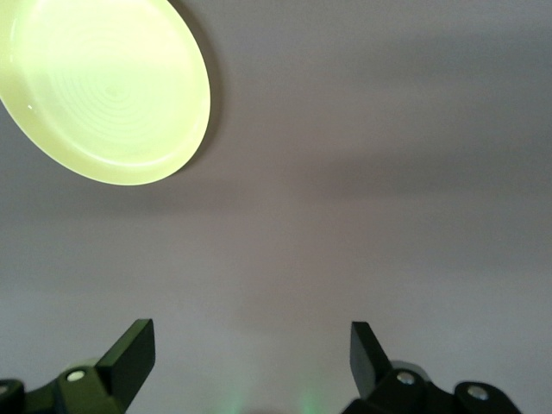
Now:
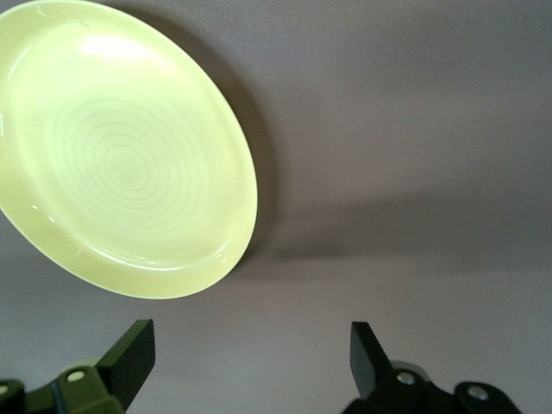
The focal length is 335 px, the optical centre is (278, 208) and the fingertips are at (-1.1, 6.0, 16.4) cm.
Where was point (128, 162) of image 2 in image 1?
[114, 77]
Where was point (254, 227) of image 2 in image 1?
[203, 135]
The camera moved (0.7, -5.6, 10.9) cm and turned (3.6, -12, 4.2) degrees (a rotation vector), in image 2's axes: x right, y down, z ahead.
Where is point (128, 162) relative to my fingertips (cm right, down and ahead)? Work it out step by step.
Match in image 1: (114, 77)
Lens distortion: small
With the camera's turn undone = (114, 77) rotated by (-3.6, 12, -4.2) degrees = (189, 118)
Disparity in x = 189 - 128 = 61 px
Pixels from centre = 189 - 278 = -89 px
Depth = (focal length * move right - pixels from centre * move ahead) / disparity = (335 * 0.7 - (-89) * 10.9) / 61 = (234.5 - (-970.1)) / 61 = 1204.6 / 61 = 19.7 cm
Right of the camera = (x - centre x) * depth / focal length = (128 - 278) * 19.7 / 335 = -8.8 cm
Down from the camera = (y - centre y) * depth / focal length = (162 - 208) * 19.7 / 335 = -2.7 cm
From the fingertips = (right, down, depth) - fingertips = (-8.8, -2.7, 19.7) - (-1.1, 6.0, 16.4) = (-7.7, -8.7, 3.3) cm
Between the fingers? no
